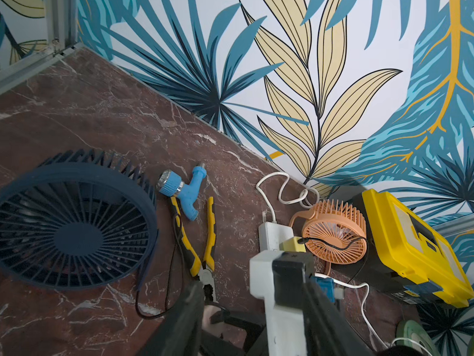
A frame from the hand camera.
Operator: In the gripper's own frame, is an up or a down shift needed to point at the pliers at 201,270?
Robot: The gripper should go down.
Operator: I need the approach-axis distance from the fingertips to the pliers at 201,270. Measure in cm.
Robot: That'd be 15.6 centimeters.
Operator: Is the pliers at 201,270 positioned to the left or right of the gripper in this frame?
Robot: Left, that's it.
